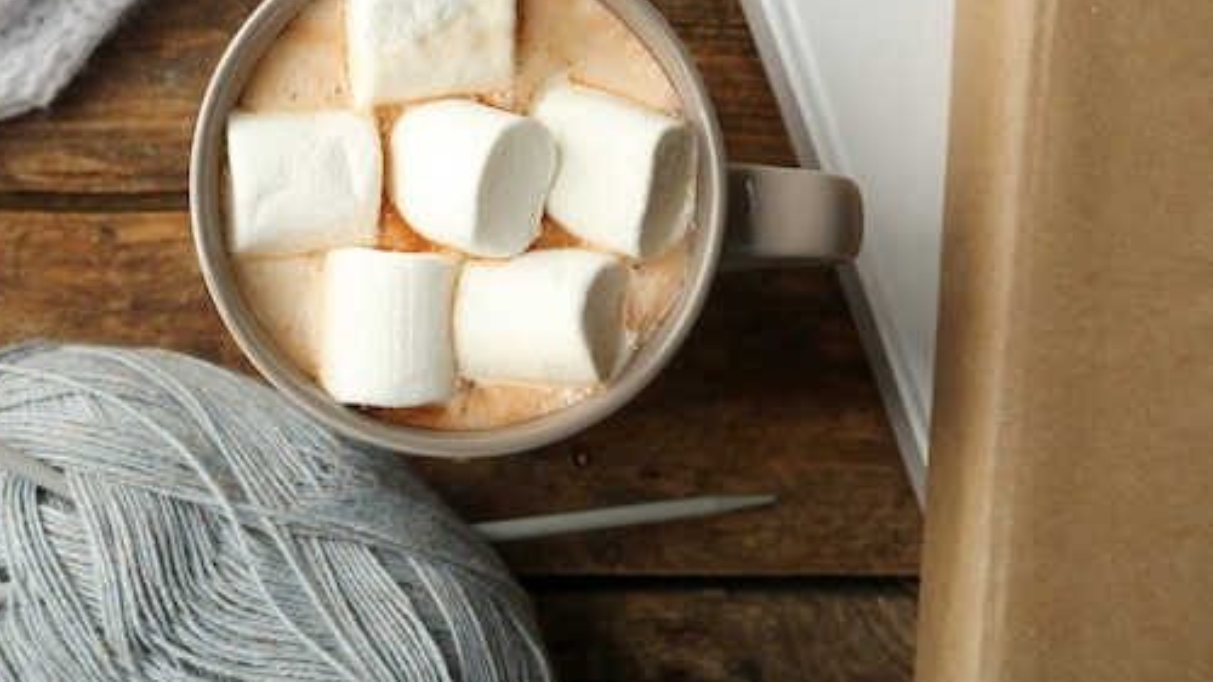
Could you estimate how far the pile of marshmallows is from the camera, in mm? about 413 millimetres
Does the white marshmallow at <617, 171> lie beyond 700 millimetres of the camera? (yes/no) no
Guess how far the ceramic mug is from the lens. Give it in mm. about 414 millimetres
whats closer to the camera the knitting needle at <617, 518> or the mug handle the mug handle
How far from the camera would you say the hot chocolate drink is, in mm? about 432 millimetres
